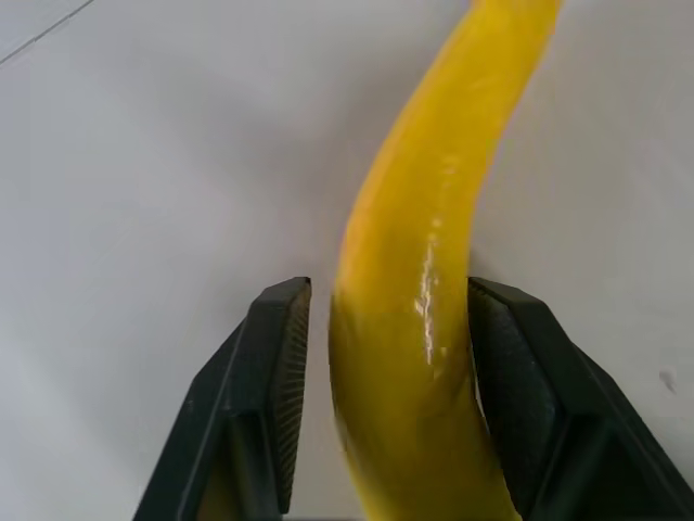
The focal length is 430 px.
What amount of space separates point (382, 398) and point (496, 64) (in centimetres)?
7.4

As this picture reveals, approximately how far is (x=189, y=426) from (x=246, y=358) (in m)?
0.012

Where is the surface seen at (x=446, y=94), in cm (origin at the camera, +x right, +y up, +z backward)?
(2.1, 3.6, -9.1)

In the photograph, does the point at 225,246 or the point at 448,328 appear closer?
the point at 448,328

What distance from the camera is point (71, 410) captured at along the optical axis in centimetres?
10.7

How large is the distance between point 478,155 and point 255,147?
6.4 centimetres

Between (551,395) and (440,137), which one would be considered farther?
(440,137)

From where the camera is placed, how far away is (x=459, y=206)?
0.085 meters

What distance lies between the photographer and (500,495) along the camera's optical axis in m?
0.074

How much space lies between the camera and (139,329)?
11.1cm

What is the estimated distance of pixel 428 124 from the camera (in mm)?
89

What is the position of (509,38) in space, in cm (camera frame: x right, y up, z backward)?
(3.6, 5.0, -9.4)

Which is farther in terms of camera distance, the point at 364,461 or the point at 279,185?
the point at 279,185

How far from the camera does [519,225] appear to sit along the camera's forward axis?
0.312 feet

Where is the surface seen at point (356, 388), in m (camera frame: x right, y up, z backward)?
(0.002, -0.023, -0.078)

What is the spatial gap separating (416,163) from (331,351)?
41 mm

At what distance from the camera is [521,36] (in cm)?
9.5

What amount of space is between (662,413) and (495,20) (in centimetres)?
9.2

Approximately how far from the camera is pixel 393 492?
0.074 m

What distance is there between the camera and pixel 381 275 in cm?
8.0

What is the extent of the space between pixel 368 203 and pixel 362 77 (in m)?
0.054
